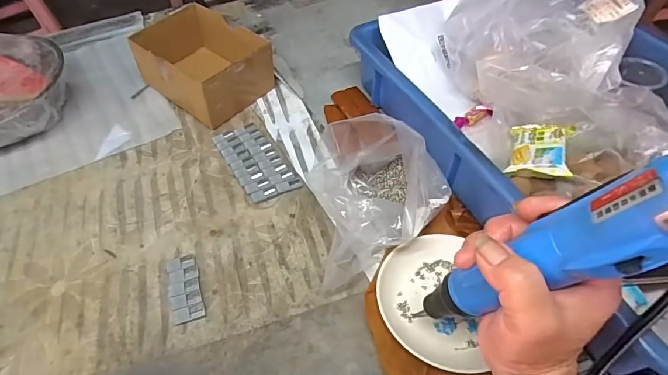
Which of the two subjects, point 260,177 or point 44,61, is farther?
point 44,61

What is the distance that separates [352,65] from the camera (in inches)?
23.59

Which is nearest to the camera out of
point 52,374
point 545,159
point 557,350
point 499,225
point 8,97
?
point 557,350

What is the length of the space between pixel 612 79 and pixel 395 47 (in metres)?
0.218

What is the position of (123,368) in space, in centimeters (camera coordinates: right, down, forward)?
(-18.5, 15.8, 33.4)

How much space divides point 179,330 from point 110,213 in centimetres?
17.1

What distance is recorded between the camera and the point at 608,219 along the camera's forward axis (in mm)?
198

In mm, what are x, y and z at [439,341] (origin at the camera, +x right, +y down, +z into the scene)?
(85, 128, 353)

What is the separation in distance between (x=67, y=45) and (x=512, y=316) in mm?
739

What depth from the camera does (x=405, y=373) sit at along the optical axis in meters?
0.326

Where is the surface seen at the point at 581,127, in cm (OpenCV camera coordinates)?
(25.1, -6.2, 46.1)

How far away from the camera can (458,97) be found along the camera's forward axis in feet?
1.728

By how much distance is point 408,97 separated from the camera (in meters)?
0.446

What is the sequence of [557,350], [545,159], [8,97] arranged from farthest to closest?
1. [8,97]
2. [545,159]
3. [557,350]

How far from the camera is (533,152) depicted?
440 mm

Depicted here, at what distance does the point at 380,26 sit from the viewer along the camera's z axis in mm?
510

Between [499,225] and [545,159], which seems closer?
[499,225]

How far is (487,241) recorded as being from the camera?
247 millimetres

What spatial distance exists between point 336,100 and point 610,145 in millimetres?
297

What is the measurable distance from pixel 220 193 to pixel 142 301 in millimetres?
143

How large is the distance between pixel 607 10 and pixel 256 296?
464 mm

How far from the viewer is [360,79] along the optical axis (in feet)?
1.886
